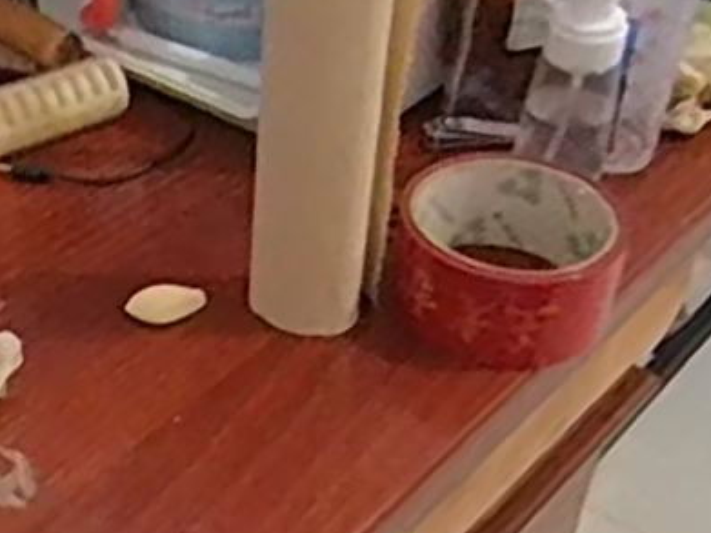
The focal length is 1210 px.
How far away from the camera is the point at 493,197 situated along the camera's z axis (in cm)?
56.0

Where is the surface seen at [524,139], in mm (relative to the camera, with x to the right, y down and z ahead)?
(80, -63, 638)

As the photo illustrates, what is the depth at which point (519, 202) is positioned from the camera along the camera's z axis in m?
0.560

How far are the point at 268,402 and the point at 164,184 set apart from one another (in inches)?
5.81

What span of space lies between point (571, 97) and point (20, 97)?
0.265 m

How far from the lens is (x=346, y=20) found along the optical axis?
0.439 meters

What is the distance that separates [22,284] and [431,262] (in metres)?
0.179

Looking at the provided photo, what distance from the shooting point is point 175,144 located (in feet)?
2.089

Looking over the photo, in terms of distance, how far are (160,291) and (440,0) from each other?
0.212 m

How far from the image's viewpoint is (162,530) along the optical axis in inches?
16.94

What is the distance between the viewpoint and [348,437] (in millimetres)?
489

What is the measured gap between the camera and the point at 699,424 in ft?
5.128

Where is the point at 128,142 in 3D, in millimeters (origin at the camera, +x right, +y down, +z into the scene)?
(-120, -65, 630)

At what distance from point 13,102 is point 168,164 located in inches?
3.34

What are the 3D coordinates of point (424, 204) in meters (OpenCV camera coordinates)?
(0.028, -0.027, 0.550)

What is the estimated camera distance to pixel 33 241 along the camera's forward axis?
55.2cm

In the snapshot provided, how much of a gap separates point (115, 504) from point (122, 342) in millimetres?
90

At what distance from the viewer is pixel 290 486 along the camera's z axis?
46.3cm
